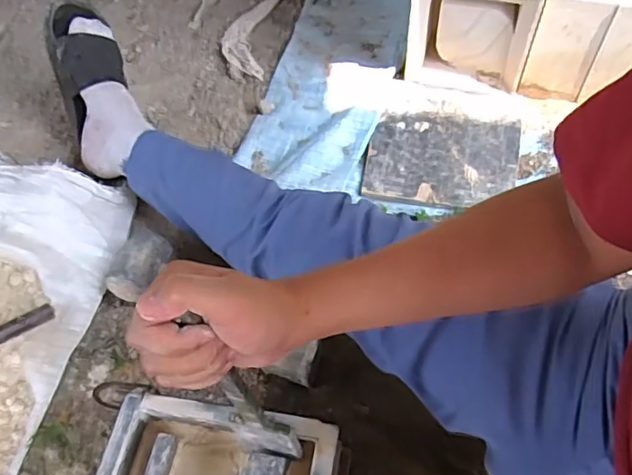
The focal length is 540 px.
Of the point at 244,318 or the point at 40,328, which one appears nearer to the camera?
the point at 244,318

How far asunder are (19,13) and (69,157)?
41.0 centimetres

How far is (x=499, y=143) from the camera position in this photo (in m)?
0.924

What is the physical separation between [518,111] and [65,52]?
0.749 m

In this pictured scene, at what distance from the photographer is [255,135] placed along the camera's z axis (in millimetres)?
962

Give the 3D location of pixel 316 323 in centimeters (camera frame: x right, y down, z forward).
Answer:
(0.1, 6.2, 38.6)

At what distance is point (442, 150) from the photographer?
0.925 meters

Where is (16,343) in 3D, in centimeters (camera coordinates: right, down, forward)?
(-40.9, 14.7, 76.9)

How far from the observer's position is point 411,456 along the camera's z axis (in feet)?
2.181

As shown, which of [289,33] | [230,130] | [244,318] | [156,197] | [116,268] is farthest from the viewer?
[289,33]

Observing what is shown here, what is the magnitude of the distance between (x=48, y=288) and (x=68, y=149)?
28.4 centimetres

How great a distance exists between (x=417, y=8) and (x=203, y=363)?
0.754 metres

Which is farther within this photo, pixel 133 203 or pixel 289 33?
pixel 289 33

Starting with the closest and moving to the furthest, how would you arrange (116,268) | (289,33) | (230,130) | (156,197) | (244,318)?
(244,318), (116,268), (156,197), (230,130), (289,33)

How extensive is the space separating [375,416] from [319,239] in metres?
0.255

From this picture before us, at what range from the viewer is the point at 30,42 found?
1.189 metres

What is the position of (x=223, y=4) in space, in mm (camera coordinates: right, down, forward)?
(-191, -485, 1183)

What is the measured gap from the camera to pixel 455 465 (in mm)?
660

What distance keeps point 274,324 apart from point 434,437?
442 mm

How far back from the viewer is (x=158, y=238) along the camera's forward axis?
0.816 m

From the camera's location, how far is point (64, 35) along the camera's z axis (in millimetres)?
892

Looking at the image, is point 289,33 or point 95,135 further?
point 289,33

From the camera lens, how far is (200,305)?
32.4 centimetres
